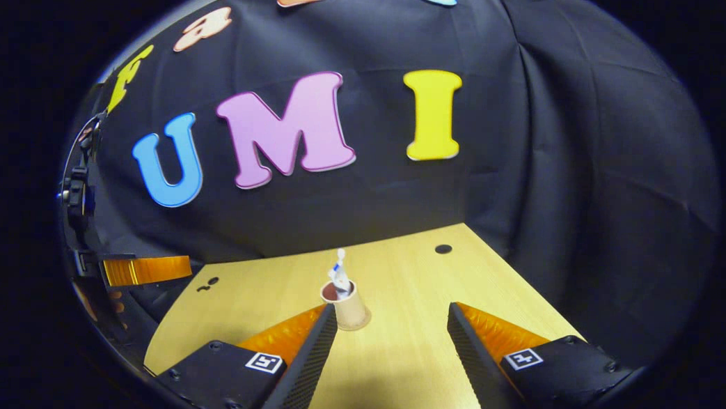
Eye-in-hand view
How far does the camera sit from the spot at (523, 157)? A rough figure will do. 630 millimeters
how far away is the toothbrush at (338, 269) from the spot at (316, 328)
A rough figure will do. 303 millimeters
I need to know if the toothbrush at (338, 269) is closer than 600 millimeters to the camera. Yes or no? Yes
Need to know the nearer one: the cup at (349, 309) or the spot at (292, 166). The cup at (349, 309)
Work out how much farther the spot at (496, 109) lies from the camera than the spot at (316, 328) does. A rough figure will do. 483 millimeters
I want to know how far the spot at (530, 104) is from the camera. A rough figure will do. 555 millimeters
